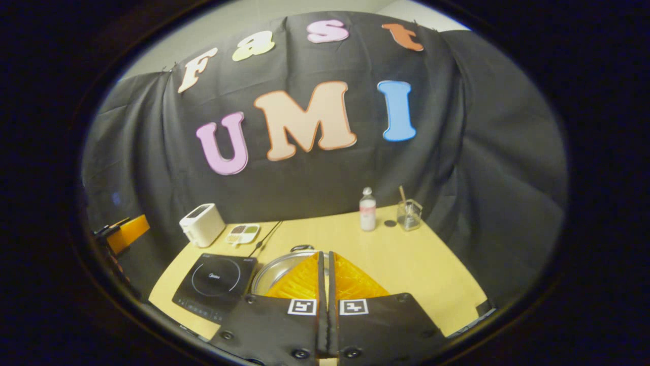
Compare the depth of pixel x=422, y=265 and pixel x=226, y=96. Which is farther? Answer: pixel x=226, y=96
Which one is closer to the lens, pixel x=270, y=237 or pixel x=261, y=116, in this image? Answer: pixel x=261, y=116
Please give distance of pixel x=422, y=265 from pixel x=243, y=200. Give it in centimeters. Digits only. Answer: 76.7
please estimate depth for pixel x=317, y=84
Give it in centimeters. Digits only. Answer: 49.8
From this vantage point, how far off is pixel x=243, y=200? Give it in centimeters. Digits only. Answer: 68.8
